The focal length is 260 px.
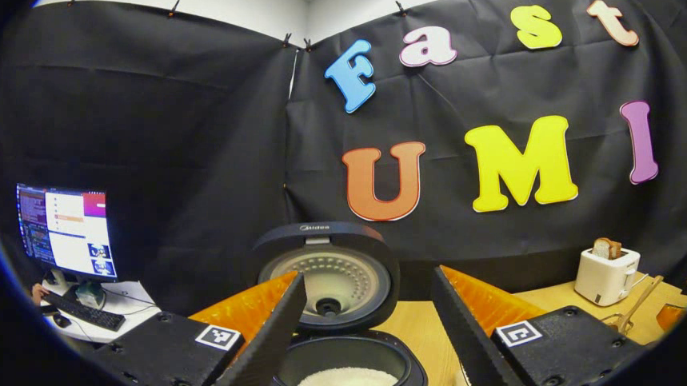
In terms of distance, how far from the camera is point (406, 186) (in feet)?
2.582

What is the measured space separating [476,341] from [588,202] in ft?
2.419

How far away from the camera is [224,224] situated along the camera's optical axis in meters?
0.899

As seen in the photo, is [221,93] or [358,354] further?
[221,93]

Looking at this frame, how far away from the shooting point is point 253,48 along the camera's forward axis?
95.3cm

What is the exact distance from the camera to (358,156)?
0.894 meters

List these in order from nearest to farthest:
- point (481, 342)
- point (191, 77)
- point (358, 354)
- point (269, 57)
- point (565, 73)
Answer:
point (481, 342), point (358, 354), point (565, 73), point (191, 77), point (269, 57)

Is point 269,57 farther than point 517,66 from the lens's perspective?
Yes

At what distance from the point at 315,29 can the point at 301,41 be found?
0.473 m

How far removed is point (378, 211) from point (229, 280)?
660mm

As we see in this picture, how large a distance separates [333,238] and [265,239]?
0.083m

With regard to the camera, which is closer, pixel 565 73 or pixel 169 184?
pixel 565 73

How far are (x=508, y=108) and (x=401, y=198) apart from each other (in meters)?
0.463

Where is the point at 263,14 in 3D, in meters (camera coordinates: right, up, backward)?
(-0.618, 1.376, -1.295)

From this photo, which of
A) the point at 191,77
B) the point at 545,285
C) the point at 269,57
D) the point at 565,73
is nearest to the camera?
the point at 565,73

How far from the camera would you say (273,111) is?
1058mm

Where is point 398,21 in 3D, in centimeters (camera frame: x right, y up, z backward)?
(21.3, 81.7, -81.7)

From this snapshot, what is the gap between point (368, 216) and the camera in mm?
857

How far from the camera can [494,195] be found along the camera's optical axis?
632 millimetres

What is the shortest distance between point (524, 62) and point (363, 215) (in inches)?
31.19

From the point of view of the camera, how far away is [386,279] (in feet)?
1.059

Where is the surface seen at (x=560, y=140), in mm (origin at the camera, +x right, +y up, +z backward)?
(594, 147, -496)

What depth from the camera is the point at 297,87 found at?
1.105 meters
